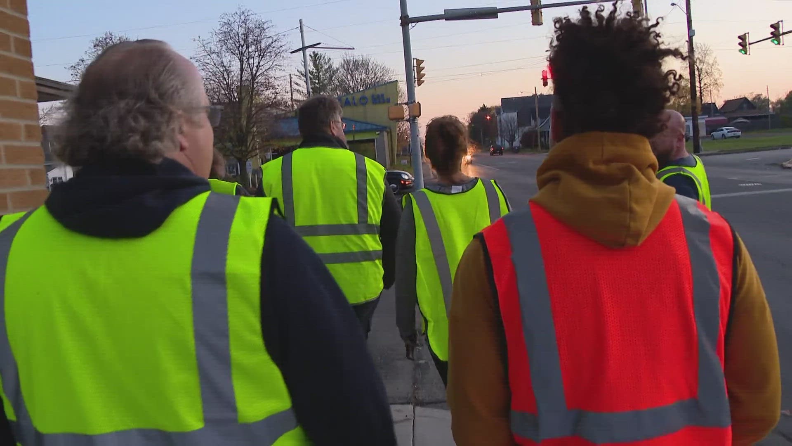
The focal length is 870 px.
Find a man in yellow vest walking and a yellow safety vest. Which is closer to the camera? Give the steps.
Man in yellow vest walking: at (337, 205), depth ≈ 356.6 cm
Yellow safety vest: at (446, 246), depth ≈ 320.8 cm
Depths: 320.8 < 356.6
Closer: yellow safety vest
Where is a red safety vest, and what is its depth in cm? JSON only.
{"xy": [616, 331], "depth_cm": 184.9}
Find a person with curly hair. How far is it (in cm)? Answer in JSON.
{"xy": [439, 237], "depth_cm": 320.8}
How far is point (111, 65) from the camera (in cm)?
178.1
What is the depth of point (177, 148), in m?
1.796
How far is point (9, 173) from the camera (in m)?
2.605
